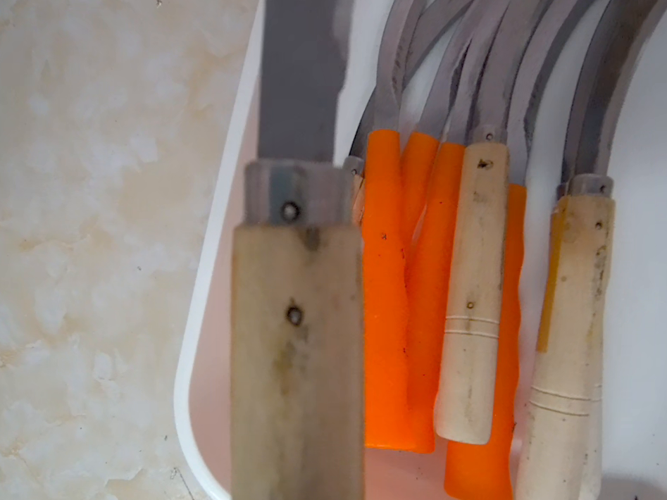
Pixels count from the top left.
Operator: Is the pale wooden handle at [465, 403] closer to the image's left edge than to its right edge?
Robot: No.
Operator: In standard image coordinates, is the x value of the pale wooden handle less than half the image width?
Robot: No.
